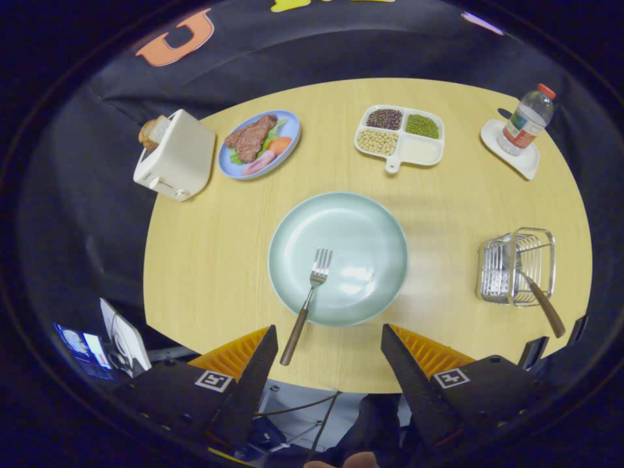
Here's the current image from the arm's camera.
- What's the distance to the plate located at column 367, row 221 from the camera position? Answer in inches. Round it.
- Close to 12 in.
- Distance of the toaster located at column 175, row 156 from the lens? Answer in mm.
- It's 284 mm away.
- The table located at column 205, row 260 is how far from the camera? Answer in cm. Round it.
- Somewhere near 35 cm.
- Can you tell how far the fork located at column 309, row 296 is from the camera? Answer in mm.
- The fork located at column 309, row 296 sits about 281 mm away.
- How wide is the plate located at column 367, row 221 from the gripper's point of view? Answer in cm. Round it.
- About 20 cm, judging by the image.
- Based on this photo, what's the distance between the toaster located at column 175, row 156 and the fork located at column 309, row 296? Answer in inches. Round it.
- Around 15 in, point to point.
